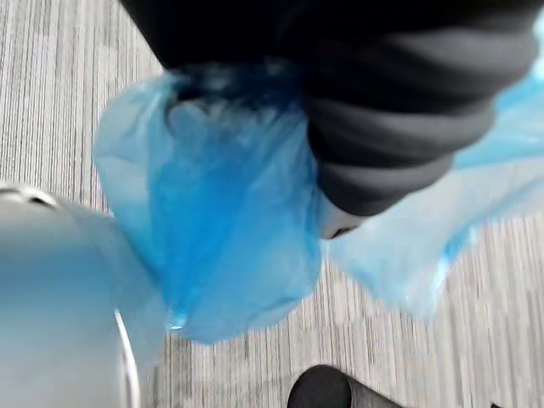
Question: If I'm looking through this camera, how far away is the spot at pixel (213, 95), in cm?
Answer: Approx. 7.2cm.

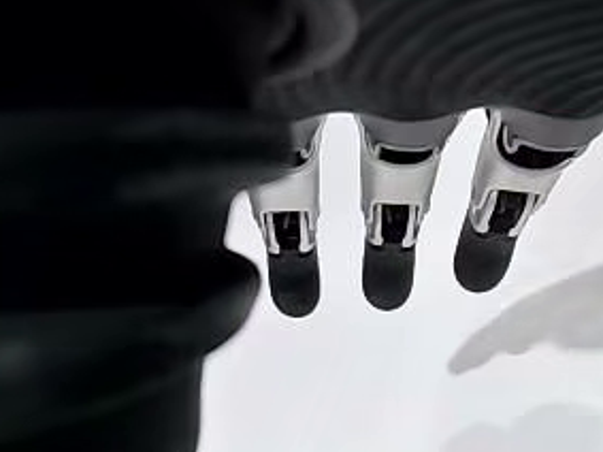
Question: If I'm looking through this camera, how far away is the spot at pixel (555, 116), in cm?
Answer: Approx. 9.4cm.

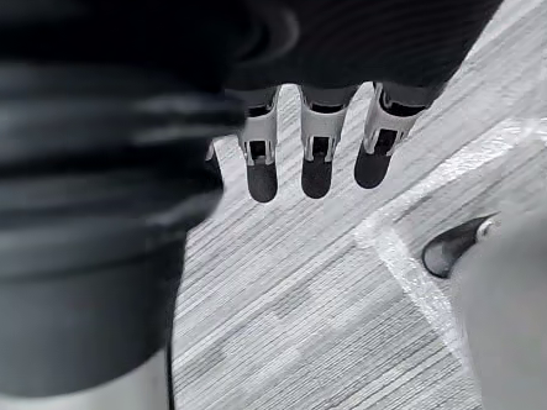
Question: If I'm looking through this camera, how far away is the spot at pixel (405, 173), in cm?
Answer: Approx. 54.3cm.

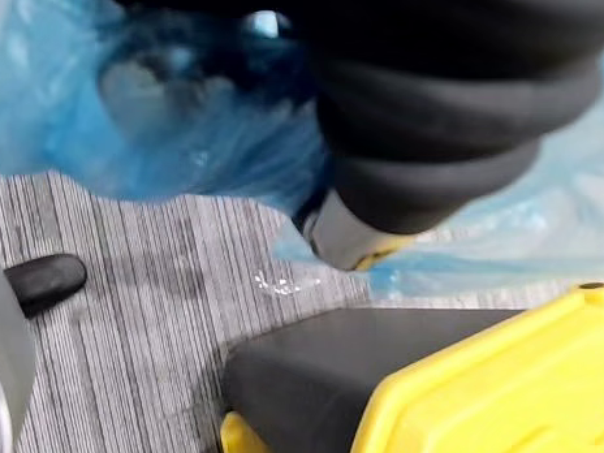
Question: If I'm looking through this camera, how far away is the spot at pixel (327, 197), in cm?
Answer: Approx. 9.4cm.

